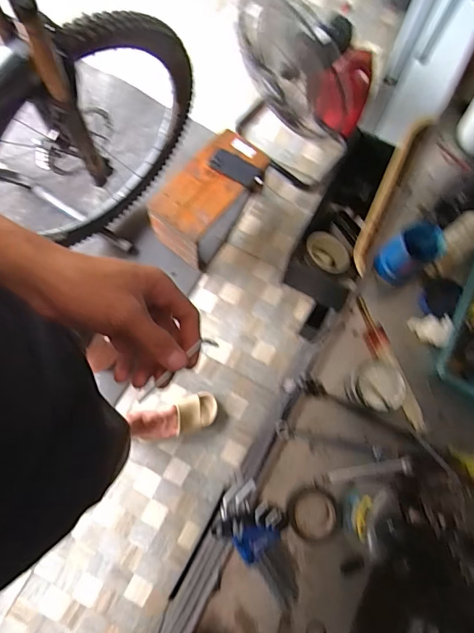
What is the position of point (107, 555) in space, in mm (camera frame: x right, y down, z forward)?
(-394, 728, 1252)

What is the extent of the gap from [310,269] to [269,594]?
1.713ft

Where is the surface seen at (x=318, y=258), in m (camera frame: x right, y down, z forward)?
(0.163, -0.117, 0.821)

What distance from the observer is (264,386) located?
54.84 inches

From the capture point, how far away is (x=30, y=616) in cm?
120.6

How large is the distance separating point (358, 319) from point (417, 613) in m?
0.324

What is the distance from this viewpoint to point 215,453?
1.327m

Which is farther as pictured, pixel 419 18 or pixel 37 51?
pixel 419 18

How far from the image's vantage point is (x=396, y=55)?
1313mm

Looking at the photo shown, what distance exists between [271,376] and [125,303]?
3.669 feet

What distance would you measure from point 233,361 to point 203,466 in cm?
35.8

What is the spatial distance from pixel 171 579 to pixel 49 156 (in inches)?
49.51

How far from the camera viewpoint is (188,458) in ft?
4.372

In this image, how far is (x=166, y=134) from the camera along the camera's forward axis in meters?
1.370

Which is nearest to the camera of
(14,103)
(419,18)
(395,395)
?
(395,395)

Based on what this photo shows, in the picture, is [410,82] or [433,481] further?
[410,82]

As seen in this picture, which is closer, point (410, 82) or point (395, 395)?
point (395, 395)

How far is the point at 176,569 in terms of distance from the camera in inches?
48.65

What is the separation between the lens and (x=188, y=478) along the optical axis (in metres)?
1.320

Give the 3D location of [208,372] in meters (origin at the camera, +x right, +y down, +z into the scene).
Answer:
(-0.100, 0.193, 1.410)

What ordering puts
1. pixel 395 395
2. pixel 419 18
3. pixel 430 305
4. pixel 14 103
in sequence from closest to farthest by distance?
pixel 395 395 < pixel 430 305 < pixel 14 103 < pixel 419 18

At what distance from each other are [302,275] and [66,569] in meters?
1.146

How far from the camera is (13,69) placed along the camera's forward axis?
0.749m
